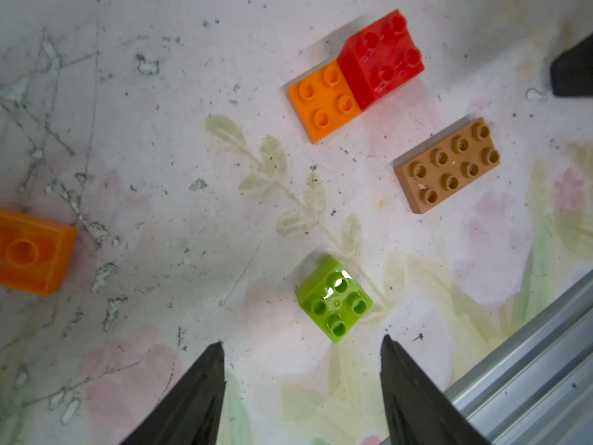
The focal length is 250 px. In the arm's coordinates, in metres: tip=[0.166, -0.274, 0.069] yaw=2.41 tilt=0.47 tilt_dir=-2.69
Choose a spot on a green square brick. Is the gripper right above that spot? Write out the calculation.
Green square brick: at (334, 298)
Where the gripper would land: (285, 299)
Offset right in the image ≈ 0.024 m
Offset up in the image ≈ 0.007 m
Image right, in the arm's axes = (cos(yaw), sin(yaw)) = (cos(2.41), sin(2.41)) = (-0.744, 0.668)
Image up, in the arm's axes = (-sin(yaw), cos(yaw)) = (-0.668, -0.744)
Move = offset right × image right + offset up × image up = 0.024 × (-0.744, 0.668) + 0.007 × (-0.668, -0.744) = (-0.023, 0.011) m
Target = tip + move = (0.166, -0.274) + (-0.023, 0.011) = (0.143, -0.263) m
Distance to move = √((-0.023)² + 0.011²) = 0.025 m
Lined up (within 0.02 m)? 0.025 ≥ 0.02, so no
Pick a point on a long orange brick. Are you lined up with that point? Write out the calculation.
Long orange brick: at (11, 246)
Where the gripper would land: (285, 299)
Offset right in the image ≈ -0.132 m
Offset up in the image ≈ 0.038 m
Image right, in the arm's axes = (cos(yaw), sin(yaw)) = (cos(2.41), sin(2.41)) = (-0.744, 0.668)
Image up, in the arm's axes = (-sin(yaw), cos(yaw)) = (-0.668, -0.744)
Move = offset right × image right + offset up × image up = -0.132 × (-0.744, 0.668) + 0.038 × (-0.668, -0.744) = (0.073, -0.116) m
Target = tip + move = (0.166, -0.274) + (0.073, -0.116) = (0.239, -0.390) m
Distance to move = √(0.073² + (-0.116)²) = 0.137 m
Lined up (within 0.02 m)? 0.137 ≥ 0.02, so no
